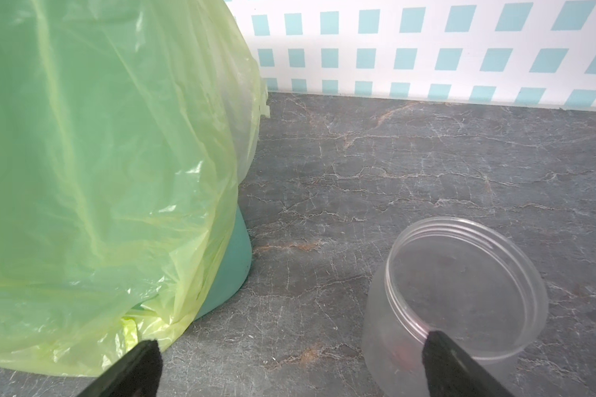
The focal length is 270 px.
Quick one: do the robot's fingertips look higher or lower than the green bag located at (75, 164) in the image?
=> lower
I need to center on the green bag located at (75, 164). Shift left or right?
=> left
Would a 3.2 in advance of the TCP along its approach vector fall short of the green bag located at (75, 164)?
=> no
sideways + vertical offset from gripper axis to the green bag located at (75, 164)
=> 3.3 in to the left, 2.2 in up
